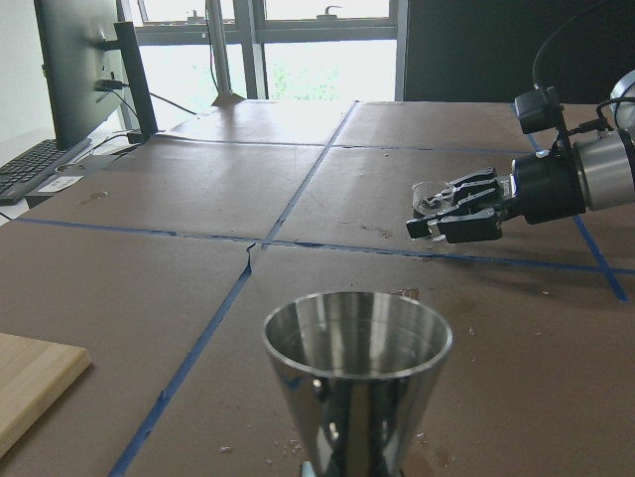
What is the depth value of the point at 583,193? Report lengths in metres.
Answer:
0.461 m
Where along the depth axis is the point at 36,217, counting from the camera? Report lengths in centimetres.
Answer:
69.2 cm
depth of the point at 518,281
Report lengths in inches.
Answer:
19.7 in
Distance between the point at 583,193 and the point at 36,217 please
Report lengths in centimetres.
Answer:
72.8 cm
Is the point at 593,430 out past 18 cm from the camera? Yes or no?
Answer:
yes
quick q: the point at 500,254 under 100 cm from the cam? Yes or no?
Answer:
yes
